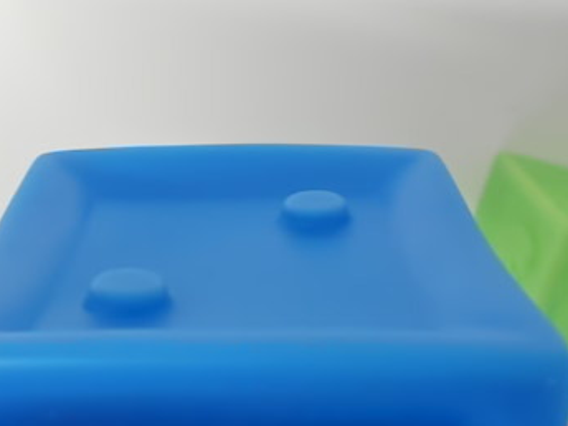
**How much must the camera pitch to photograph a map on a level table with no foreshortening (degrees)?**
roughly 21 degrees

